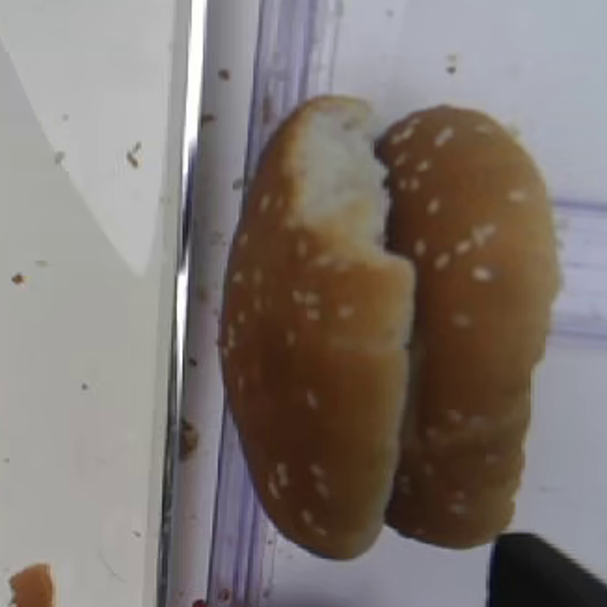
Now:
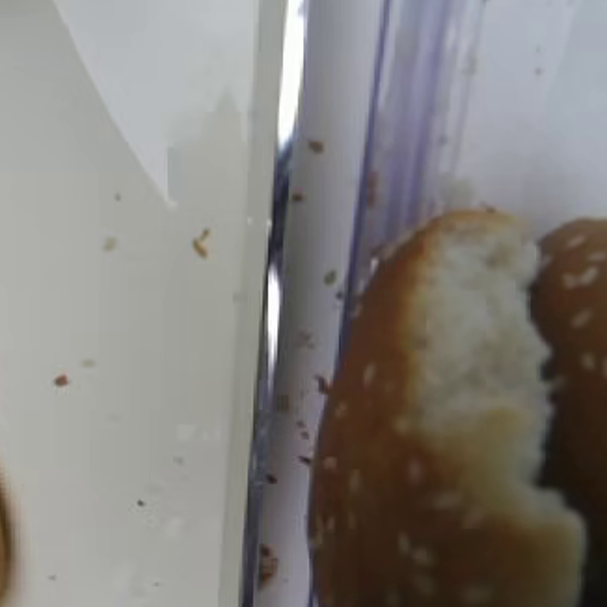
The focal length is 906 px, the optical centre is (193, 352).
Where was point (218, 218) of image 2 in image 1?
[147, 134]
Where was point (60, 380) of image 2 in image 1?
[17, 278]
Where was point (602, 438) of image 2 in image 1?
[407, 229]
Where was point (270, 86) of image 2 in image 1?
[187, 25]
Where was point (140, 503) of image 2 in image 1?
[84, 387]
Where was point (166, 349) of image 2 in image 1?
[105, 248]
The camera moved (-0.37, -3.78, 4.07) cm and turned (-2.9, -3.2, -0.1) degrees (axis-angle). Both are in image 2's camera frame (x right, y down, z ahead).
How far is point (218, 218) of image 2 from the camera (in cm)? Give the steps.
In image 1: (147, 134)
Lens distortion: small
With the camera's turn undone = (147, 134) rotated by (2.9, 3.2, 0.1) degrees = (198, 85)
Shift in y = 85 - 218 = -133 px
Pixels from centre = 85 - 352 = -267 px
Depth = (focal length · move down - pixels from centre · move ahead) / shift = (906 · (-3.78) - (-267) · 4.07) / (-133) = (-3424.68 - (-1086.69)) / (-133) = -2337.99 / (-133) = 17.6 cm
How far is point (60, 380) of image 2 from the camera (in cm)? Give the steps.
In image 1: (17, 278)
Lens distortion: small
With the camera's turn undone = (17, 278) rotated by (2.9, 3.2, 0.1) degrees = (68, 232)
Shift in y = 232 - 380 = -148 px
Pixels from centre = 232 - 352 = -120 px
Depth = (focal length · move down - pixels from centre · move ahead) / shift = (906 · (-3.78) - (-120) · 4.07) / (-148) = (-3424.68 - (-488.4)) / (-148) = -2936.28 / (-148) = 19.8 cm
